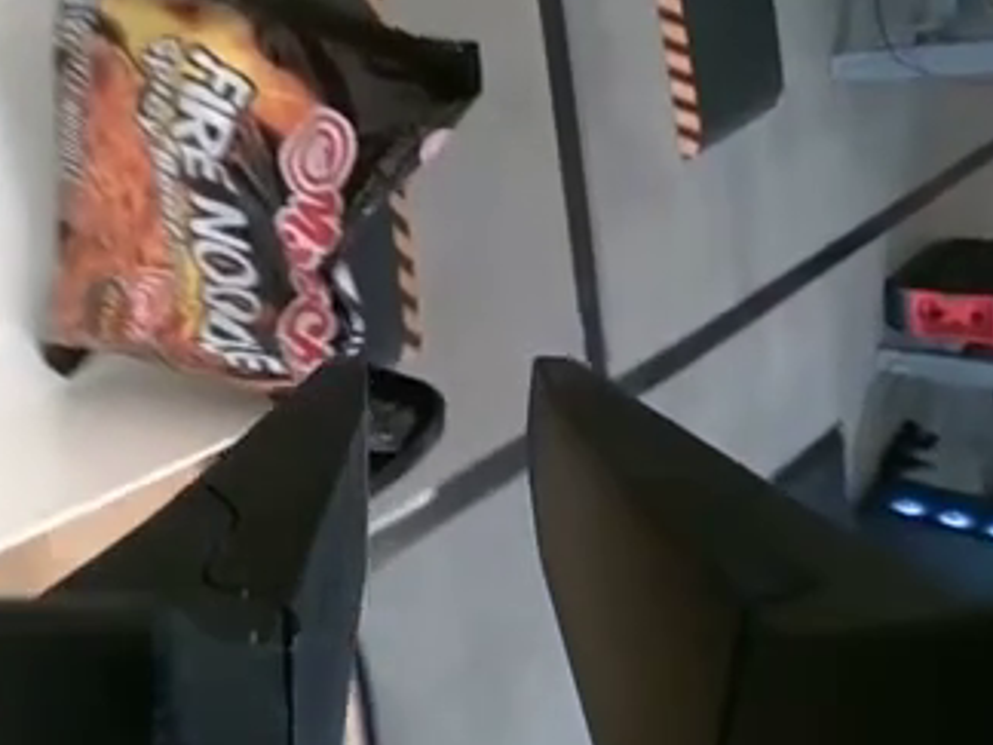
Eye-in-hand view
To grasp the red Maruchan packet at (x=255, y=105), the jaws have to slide left.
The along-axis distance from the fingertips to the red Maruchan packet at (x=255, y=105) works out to 6 in.
